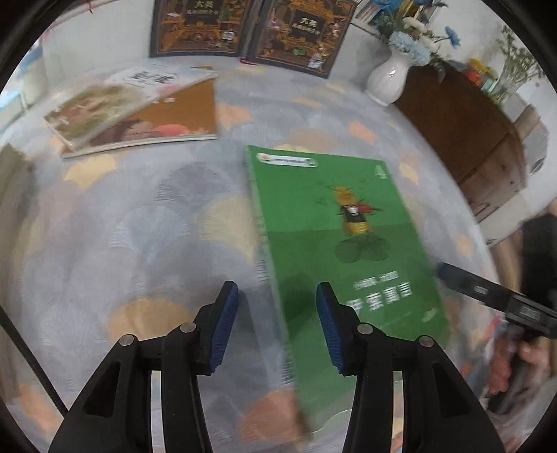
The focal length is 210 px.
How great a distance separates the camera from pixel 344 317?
0.09 m

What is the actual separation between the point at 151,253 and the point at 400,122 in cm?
56.0

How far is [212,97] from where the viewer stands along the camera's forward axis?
0.21 meters

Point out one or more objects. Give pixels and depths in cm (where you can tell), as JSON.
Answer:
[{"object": "wooden cabinet", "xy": [463, 125]}, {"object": "white vase", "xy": [386, 80], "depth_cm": 37.6}]

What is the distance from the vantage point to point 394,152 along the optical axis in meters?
0.28

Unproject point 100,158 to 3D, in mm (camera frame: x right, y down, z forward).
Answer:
(-159, -67, 136)

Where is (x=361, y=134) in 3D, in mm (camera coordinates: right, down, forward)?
(124, -143, 272)

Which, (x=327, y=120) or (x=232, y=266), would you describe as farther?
(x=327, y=120)

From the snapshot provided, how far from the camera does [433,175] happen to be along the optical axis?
31.3 cm

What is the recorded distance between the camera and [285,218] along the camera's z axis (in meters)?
0.16

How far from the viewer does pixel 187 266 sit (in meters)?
0.12

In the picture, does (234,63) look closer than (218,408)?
No

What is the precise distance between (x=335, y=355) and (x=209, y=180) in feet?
0.48

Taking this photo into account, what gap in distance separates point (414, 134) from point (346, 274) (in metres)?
0.48

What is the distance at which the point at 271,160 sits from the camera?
186 mm

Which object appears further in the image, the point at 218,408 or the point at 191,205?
the point at 191,205

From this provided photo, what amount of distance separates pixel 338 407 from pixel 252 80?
0.41 meters

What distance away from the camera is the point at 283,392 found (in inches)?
4.02
